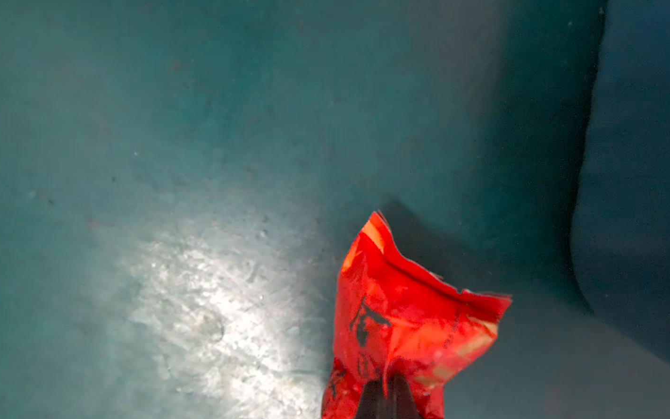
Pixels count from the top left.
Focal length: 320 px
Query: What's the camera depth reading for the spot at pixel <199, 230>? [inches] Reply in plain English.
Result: 5.1 in, roughly.
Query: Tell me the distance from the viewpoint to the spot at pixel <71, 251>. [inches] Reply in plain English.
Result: About 5.0 in.
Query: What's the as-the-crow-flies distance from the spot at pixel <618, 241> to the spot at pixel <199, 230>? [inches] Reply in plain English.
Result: It's about 5.8 in.
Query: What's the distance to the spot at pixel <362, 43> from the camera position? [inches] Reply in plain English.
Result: Around 5.1 in.
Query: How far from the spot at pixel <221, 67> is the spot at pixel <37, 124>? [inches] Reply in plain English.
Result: Best guess: 2.7 in.
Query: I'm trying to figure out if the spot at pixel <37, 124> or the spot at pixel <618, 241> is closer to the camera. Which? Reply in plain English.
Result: The spot at pixel <618, 241>, I think.
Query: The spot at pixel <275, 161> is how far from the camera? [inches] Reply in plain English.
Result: I'd say 5.1 in.
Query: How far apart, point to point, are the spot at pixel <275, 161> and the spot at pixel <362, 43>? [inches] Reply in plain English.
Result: Roughly 2.2 in in a straight line.
